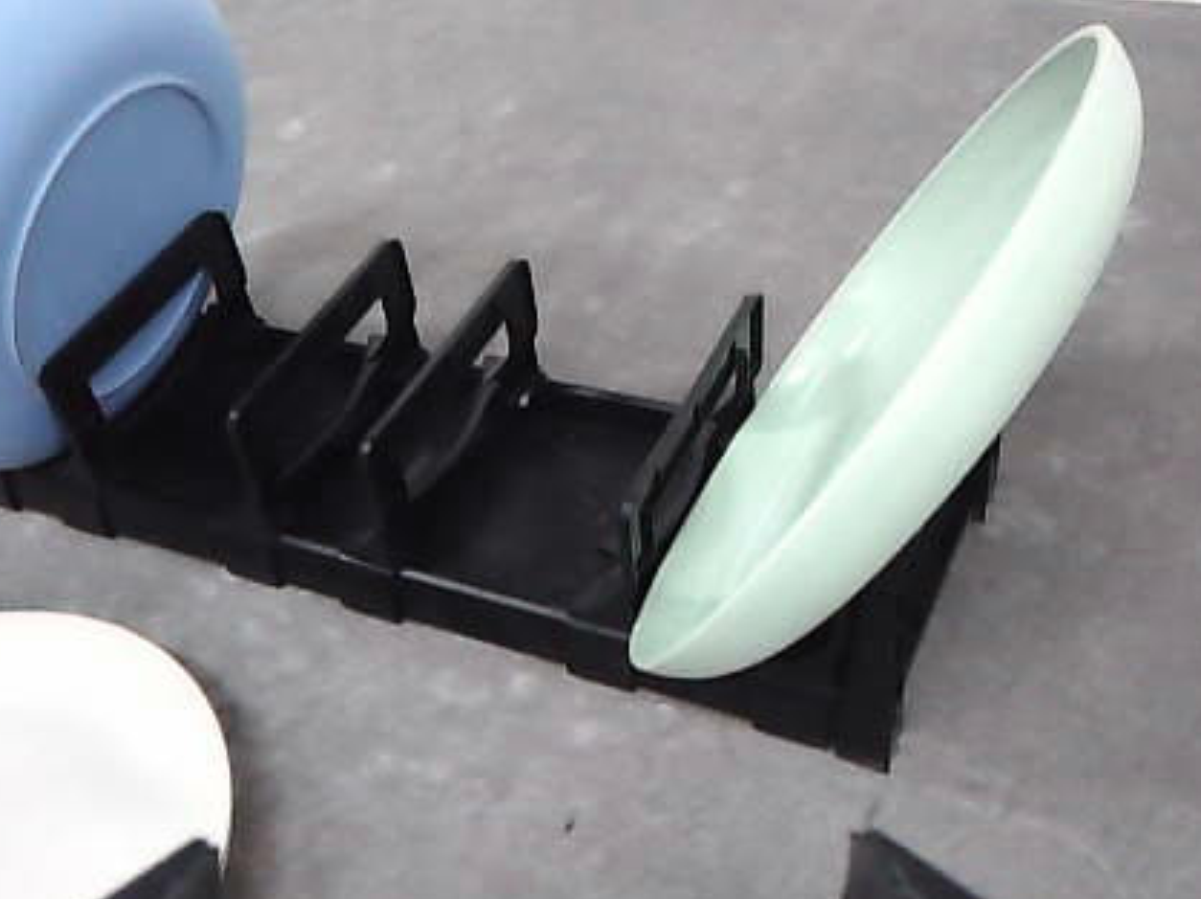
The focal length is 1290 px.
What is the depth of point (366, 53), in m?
0.75
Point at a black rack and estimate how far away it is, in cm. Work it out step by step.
Pixel: (452, 486)
Opposite edges: (410, 620), (516, 262)
Apparent size = √((516 - 410)² + (620 - 262)²) = 373 px
True size ≈ 12.8 cm
Distance from the camera = focal length × true size / apparent size = 1290 × 12.8 / 373 = 44.3 cm
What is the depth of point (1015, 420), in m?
0.46
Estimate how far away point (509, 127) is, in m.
0.66
